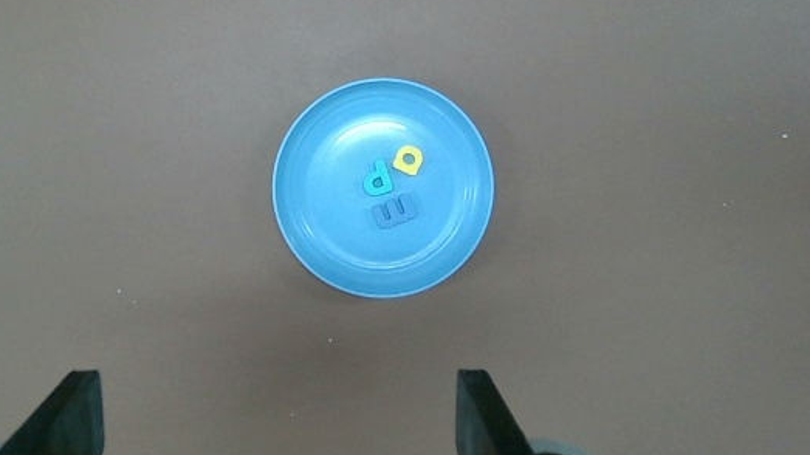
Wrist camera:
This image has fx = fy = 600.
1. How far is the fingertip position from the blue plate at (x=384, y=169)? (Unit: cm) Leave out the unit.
39.4
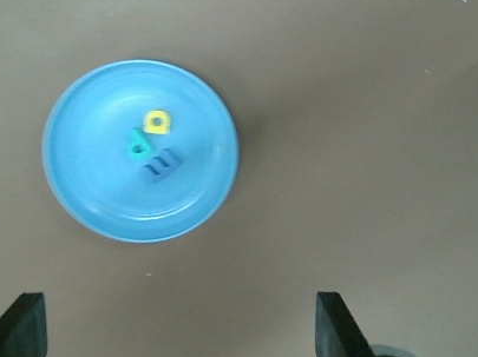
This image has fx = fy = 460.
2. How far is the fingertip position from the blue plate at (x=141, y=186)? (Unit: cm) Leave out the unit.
34.1
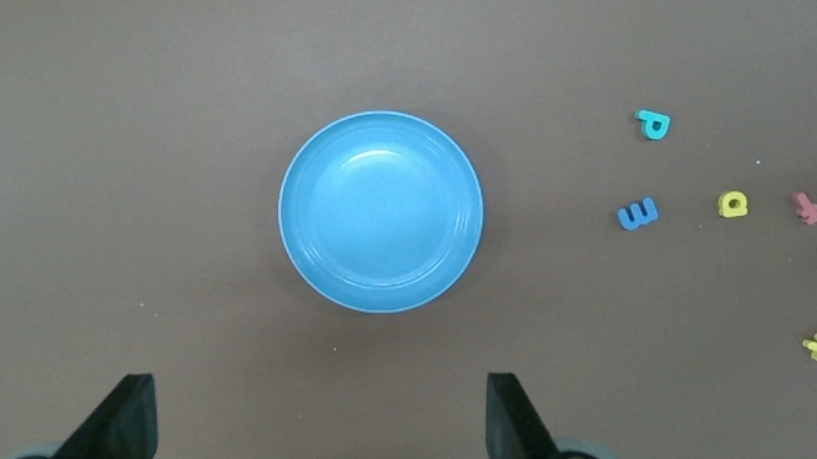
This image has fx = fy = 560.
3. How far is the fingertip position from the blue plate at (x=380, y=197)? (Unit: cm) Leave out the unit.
39.7
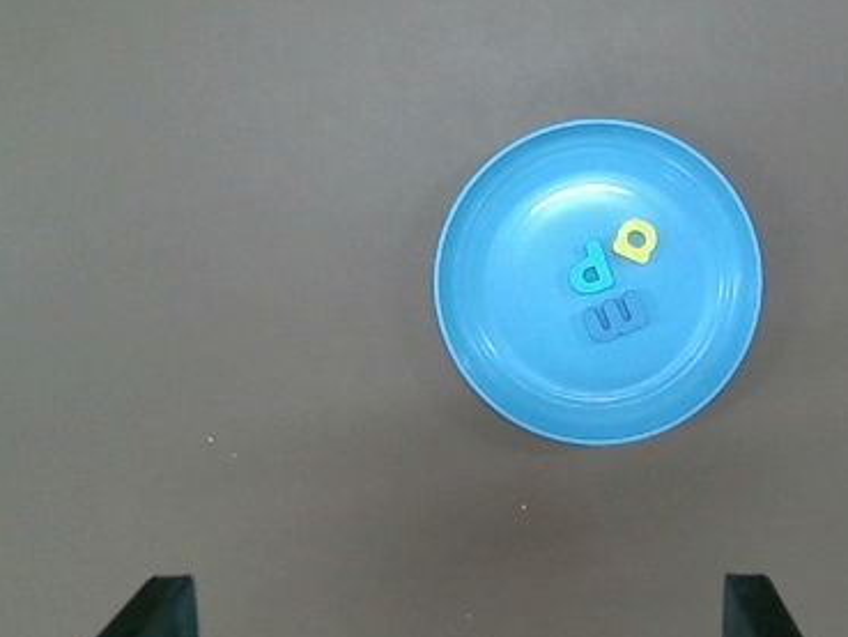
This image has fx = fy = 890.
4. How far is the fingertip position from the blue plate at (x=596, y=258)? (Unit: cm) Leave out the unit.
39.4
